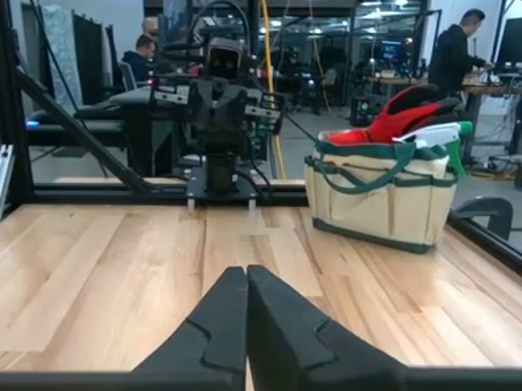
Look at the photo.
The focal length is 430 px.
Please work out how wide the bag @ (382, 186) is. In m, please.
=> Somewhere near 0.135 metres.
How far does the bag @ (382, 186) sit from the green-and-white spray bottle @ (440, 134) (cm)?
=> I get 10.0 centimetres.
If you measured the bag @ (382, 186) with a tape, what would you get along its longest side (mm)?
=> It's about 195 millimetres long.
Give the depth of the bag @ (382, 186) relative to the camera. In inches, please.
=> I'd estimate 22.0 inches.
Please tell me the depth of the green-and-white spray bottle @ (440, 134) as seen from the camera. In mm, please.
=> Depth: 554 millimetres.
